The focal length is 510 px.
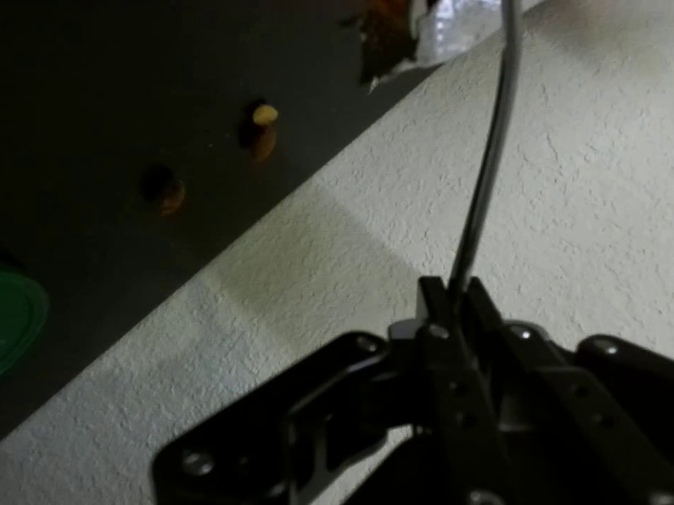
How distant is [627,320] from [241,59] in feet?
0.91

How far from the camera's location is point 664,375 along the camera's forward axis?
107mm

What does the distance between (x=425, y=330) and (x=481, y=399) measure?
0.119 ft

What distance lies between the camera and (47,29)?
12.5 centimetres

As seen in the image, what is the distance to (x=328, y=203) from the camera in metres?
0.33

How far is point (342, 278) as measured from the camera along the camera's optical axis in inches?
12.54

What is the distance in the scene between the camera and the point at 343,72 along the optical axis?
260 mm

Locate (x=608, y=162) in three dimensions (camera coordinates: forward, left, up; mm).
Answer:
(355, -190, 63)

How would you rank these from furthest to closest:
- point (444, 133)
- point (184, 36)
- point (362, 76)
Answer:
point (444, 133) → point (362, 76) → point (184, 36)

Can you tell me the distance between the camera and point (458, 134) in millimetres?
356

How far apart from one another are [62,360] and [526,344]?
23.6 cm

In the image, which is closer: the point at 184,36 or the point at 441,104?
the point at 184,36

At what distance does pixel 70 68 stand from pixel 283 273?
0.635 feet

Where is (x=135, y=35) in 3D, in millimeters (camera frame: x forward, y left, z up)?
(146, 56, 60)

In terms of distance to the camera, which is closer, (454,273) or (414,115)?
(454,273)

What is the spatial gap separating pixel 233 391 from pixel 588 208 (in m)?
0.26

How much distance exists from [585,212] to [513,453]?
29.5 centimetres

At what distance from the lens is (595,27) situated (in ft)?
1.29

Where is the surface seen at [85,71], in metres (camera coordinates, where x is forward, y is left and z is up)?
(0.142, 0.068, 0.049)

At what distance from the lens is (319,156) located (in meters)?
0.32

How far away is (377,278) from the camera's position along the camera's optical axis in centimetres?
31.9

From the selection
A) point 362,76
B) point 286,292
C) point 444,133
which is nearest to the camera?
point 362,76
